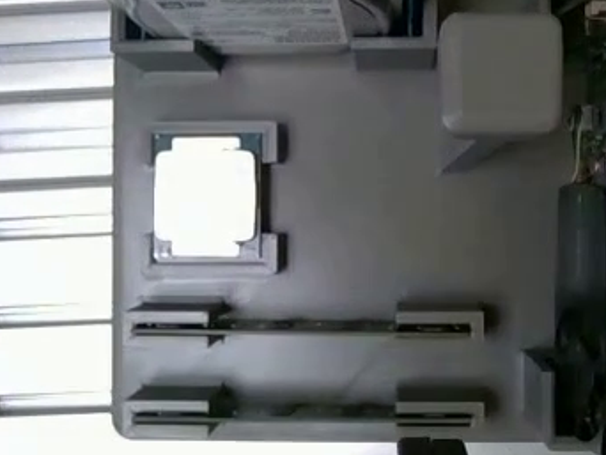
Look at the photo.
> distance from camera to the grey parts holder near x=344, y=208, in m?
The camera is 0.302 m from the grey parts holder near x=344, y=208.
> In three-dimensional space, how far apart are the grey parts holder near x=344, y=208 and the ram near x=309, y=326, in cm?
Estimated: 5.3 cm.
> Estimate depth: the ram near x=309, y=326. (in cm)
Looks like 30.2 cm.
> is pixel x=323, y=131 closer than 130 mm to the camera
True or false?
False.
